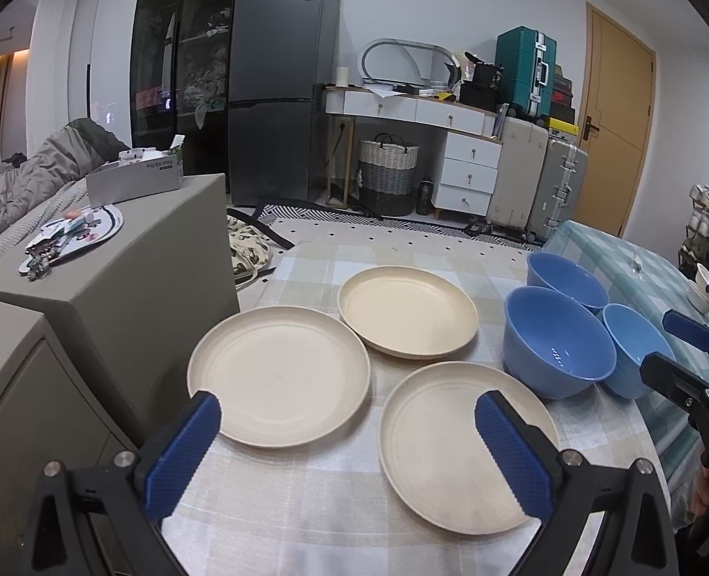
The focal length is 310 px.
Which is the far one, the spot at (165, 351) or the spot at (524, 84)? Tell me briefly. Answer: Farther: the spot at (524, 84)
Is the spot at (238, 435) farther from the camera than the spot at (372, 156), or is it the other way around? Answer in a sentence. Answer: It would be the spot at (372, 156).
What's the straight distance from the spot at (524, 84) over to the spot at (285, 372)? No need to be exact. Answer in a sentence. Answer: I'd say 1944mm.
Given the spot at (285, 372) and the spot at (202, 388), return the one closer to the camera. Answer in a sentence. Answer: The spot at (202, 388) is closer.
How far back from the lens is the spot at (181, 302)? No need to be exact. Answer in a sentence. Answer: The spot at (181, 302) sits about 433mm away.
